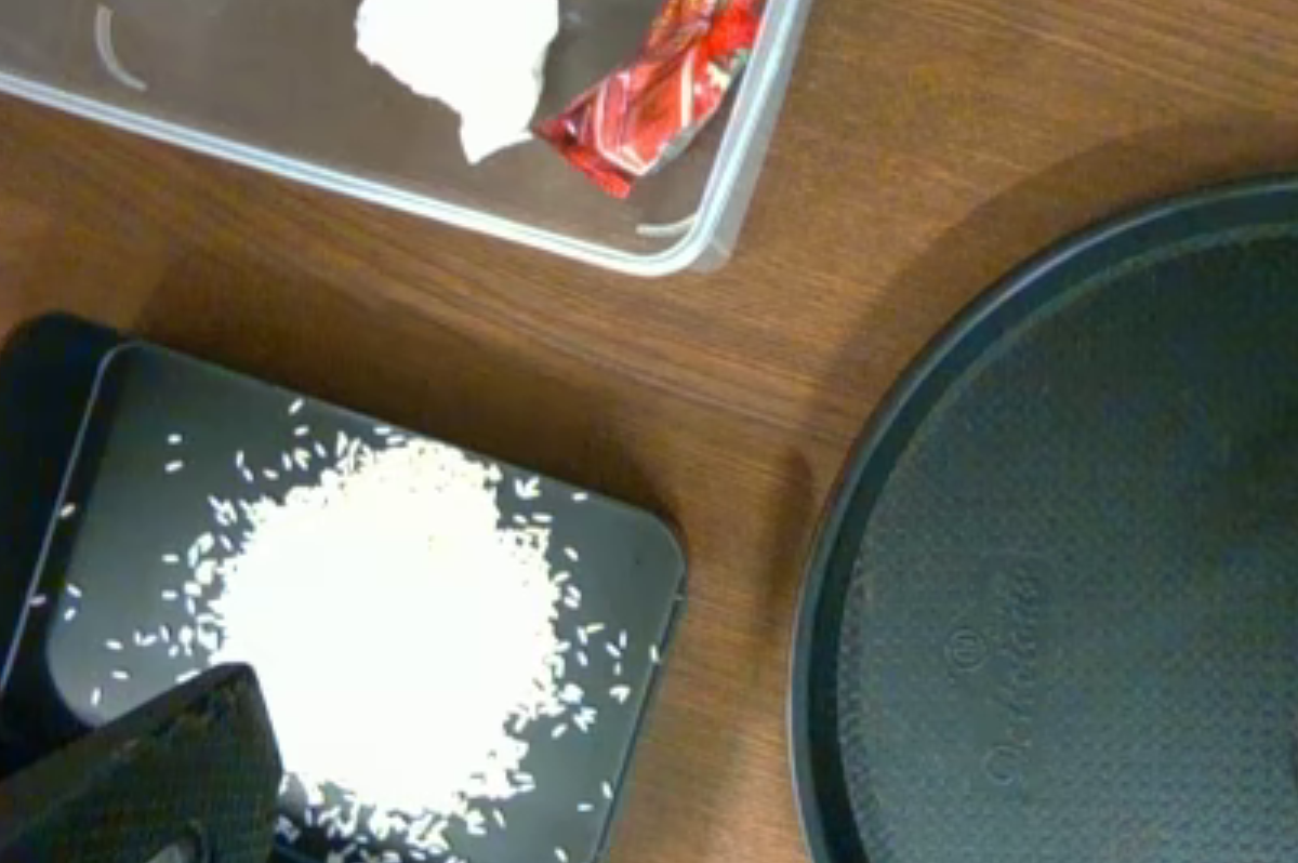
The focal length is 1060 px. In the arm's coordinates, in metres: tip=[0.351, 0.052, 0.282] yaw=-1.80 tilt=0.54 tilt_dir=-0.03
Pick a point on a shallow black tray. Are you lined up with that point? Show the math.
Shallow black tray: at (17, 504)
Going straight down, the gripper lands at: (886, 499)
Offset right in the picture ≈ -0.335 m
Offset up in the picture ≈ -0.009 m
Picture right, in the arm's axes = (cos(yaw), sin(yaw)) = (cos(-1.80), sin(-1.80)) = (-0.227, -0.974)
Picture up, in the arm's axes = (-sin(yaw), cos(yaw)) = (0.974, -0.227)
Move = offset right × picture right + offset up × picture up = -0.335 × (-0.227, -0.974) + (-0.009) × (0.974, -0.227) = (0.067, 0.328) m
Goal = tip + move = (0.351, 0.052) + (0.067, 0.328) = (0.418, 0.380) m
Distance to move = √(0.067² + 0.328²) = 0.335 m
Lined up (within 0.02 m)? 0.335 ≥ 0.02, so no
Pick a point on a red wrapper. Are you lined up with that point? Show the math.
Red wrapper: at (679, 56)
Going straight down, the gripper lands at: (886, 499)
Offset right in the picture ≈ -0.072 m
Offset up in the picture ≈ 0.155 m
Picture right, in the arm's axes = (cos(yaw), sin(yaw)) = (cos(-1.80), sin(-1.80)) = (-0.227, -0.974)
Picture up, in the arm's axes = (-sin(yaw), cos(yaw)) = (0.974, -0.227)
Move = offset right × picture right + offset up × picture up = -0.072 × (-0.227, -0.974) + 0.155 × (0.974, -0.227) = (0.167, 0.035) m
Goal = tip + move = (0.351, 0.052) + (0.167, 0.035) = (0.518, 0.087) m
Distance to move = √(0.167² + 0.035²) = 0.171 m
Lined up (within 0.02 m)? 0.171 ≥ 0.02, so no
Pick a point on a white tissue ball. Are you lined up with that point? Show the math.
White tissue ball: at (459, 8)
Going straight down, the gripper lands at: (886, 499)
Offset right in the picture ≈ -0.158 m
Offset up in the picture ≈ 0.178 m
Picture right, in the arm's axes = (cos(yaw), sin(yaw)) = (cos(-1.80), sin(-1.80)) = (-0.227, -0.974)
Picture up, in the arm's axes = (-sin(yaw), cos(yaw)) = (0.974, -0.227)
Move = offset right × picture right + offset up × picture up = -0.158 × (-0.227, -0.974) + 0.178 × (0.974, -0.227) = (0.209, 0.113) m
Goal = tip + move = (0.351, 0.052) + (0.209, 0.113) = (0.560, 0.165) m
Distance to move = √(0.209² + 0.113²) = 0.238 m
Lined up (within 0.02 m)? 0.238 ≥ 0.02, so no
